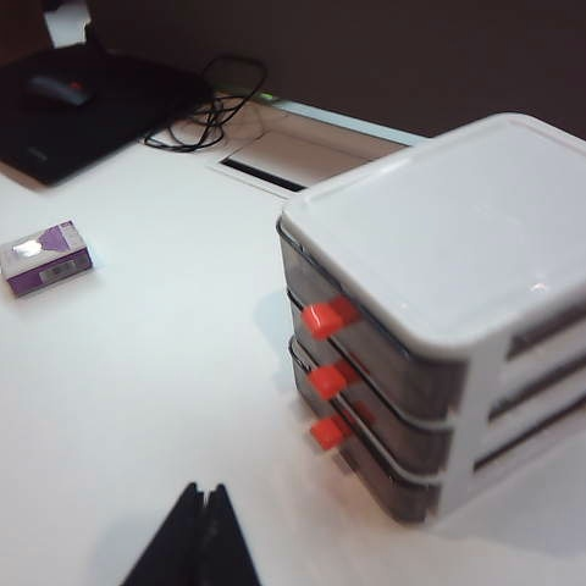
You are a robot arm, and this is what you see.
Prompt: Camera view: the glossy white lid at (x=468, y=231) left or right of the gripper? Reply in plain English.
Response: The glossy white lid at (x=468, y=231) is positioned to the gripper's right.

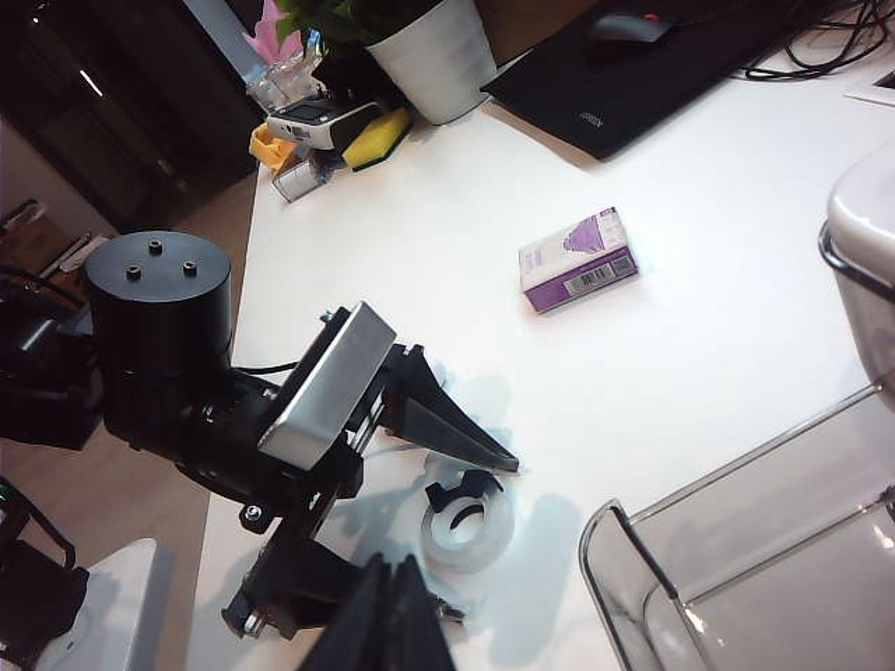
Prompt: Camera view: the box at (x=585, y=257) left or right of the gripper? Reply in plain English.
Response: The box at (x=585, y=257) is positioned to the gripper's right.

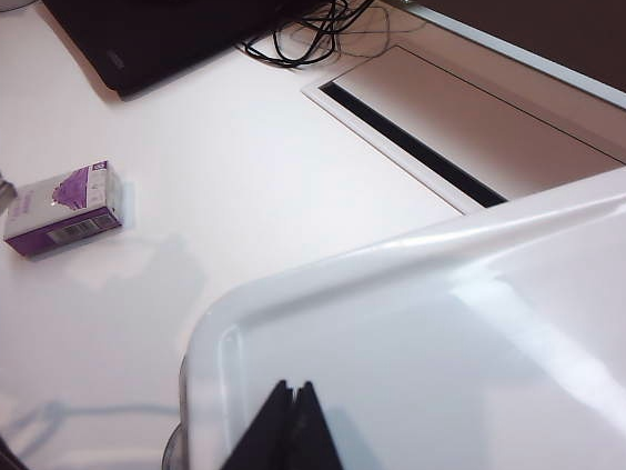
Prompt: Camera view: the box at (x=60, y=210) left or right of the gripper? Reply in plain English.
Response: The box at (x=60, y=210) is positioned to the gripper's left.

